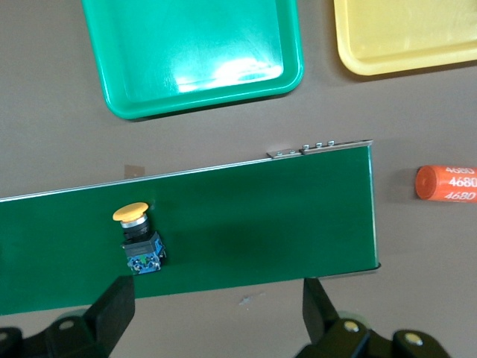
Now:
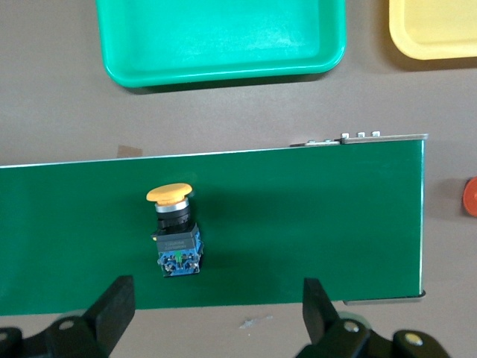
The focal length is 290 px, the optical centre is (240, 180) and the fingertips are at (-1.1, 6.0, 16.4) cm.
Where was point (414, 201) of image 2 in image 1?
[364, 196]
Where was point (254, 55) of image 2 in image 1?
[229, 81]
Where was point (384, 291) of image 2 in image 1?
[345, 267]
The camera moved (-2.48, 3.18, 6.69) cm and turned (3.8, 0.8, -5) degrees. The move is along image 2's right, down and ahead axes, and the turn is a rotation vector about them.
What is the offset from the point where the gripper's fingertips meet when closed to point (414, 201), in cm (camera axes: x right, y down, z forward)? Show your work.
Match in image 1: (364, 196)
Lens distortion: small
Corrected for the turn = (364, 196) rotated by (-3.8, -0.8, 5) degrees = (357, 226)
Disparity in x = 357 - 414 = -57 px
Pixels from centre = 357 - 240 = 117 px
Depth = (focal length * move right - pixels from centre * move ahead) / disparity = (290 * (-2.48) - 117 * 6.69) / (-57) = (-719.2 - 782.73) / (-57) = -1501.93 / (-57) = 26.3 cm
Right of the camera: about 16.0 cm
Down from the camera: about 2.0 cm
From the fingertips = (right, down, depth) - fingertips = (16.0, 2.0, 26.3) - (-1.1, 6.0, 16.4) = (17.1, -4.0, 9.9) cm
Between the fingers? no
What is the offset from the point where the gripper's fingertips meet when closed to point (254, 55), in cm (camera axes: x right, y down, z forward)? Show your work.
Match in image 1: (229, 81)
Lens distortion: small
Corrected for the turn = (229, 81) rotated by (-3.8, -0.8, 5) degrees = (233, 101)
Disparity in y = 101 - 55 = 46 px
Pixels from centre = 101 - 180 = -79 px
Depth = (focal length * move down - pixels from centre * move ahead) / disparity = (290 * 3.18 - (-79) * 6.69) / 46 = (922.2 - (-528.51)) / 46 = 1450.71 / 46 = 31.5 cm
Right of the camera = (x - centre x) * depth / focal length = (254 - 240) * 31.5 / 290 = 1.5 cm
Down from the camera = (y - centre y) * depth / focal length = (55 - 180) * 31.5 / 290 = -13.6 cm
From the fingertips = (right, down, depth) - fingertips = (1.5, -13.6, 31.5) - (-1.1, 6.0, 16.4) = (2.6, -19.6, 15.1) cm
Between the fingers? no
